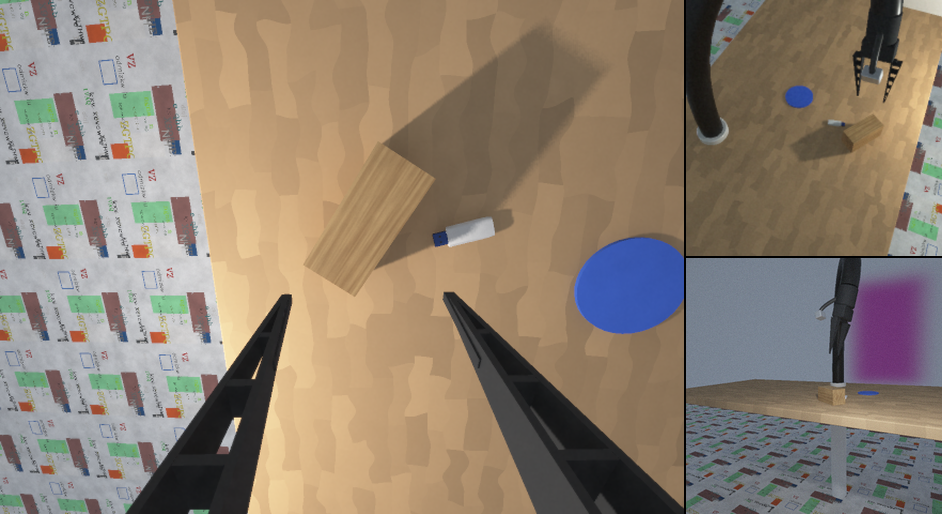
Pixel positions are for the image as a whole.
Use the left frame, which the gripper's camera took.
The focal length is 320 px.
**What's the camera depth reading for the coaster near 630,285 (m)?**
approximately 0.290 metres

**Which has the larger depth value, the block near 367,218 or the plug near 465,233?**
the plug

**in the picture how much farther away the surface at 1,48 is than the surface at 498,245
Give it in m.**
approximately 0.653 metres

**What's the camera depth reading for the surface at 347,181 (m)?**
approximately 0.296 metres

